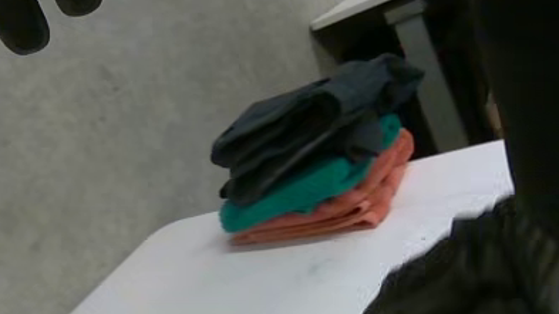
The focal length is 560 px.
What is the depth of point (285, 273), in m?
0.61
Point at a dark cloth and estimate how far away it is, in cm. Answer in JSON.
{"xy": [302, 125], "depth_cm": 59.7}
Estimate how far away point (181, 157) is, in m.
1.08
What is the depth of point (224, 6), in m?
1.34
